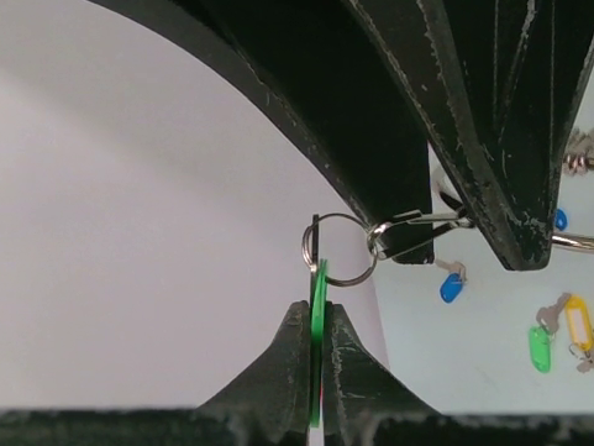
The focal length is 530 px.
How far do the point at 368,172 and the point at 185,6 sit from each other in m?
0.06

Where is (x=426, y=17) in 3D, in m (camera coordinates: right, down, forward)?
(0.023, -0.037, 0.096)

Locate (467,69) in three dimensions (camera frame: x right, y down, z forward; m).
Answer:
(0.033, -0.030, 0.103)

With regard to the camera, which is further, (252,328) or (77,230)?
(252,328)

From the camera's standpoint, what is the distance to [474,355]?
1.966 feet

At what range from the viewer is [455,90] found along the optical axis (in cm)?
10.3

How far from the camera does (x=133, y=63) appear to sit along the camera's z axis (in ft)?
2.26

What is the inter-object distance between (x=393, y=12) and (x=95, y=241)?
2.036 feet

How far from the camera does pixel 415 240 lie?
0.16 m

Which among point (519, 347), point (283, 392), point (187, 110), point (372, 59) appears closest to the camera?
point (283, 392)

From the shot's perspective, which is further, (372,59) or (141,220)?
(141,220)

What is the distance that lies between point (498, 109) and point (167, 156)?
2.049 feet

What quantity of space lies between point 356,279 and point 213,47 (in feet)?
2.17

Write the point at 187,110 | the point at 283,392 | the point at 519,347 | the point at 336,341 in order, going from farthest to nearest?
1. the point at 187,110
2. the point at 519,347
3. the point at 336,341
4. the point at 283,392

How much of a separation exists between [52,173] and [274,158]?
0.28 m

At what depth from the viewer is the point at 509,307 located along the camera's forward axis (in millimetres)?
537

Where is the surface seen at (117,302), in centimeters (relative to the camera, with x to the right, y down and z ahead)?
(-21.9, 9.7, 66.0)

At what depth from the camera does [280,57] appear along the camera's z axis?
5.41 inches

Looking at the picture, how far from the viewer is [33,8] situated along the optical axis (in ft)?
2.13

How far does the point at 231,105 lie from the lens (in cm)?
73.2

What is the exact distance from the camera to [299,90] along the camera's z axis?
14.0cm

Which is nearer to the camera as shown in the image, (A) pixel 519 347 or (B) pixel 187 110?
(A) pixel 519 347

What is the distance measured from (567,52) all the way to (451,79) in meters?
0.04
